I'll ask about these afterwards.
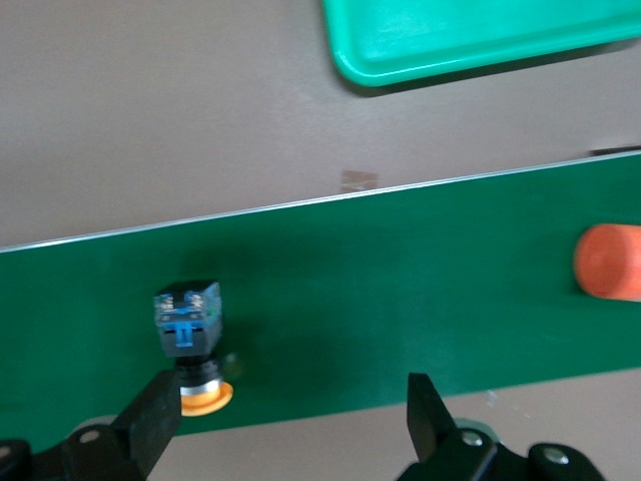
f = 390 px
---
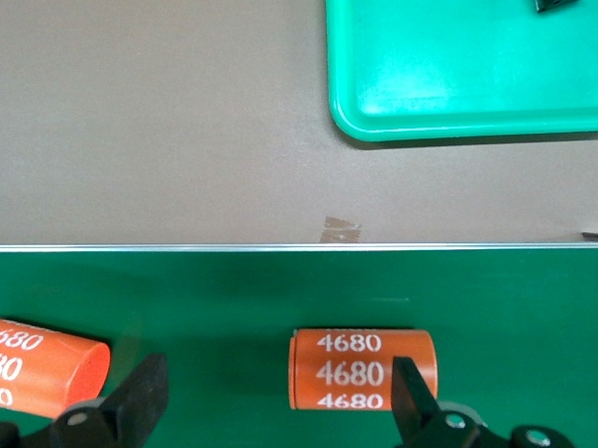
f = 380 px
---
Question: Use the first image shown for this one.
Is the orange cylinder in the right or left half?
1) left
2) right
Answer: 2

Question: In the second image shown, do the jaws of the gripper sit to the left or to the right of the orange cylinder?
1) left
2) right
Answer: 2

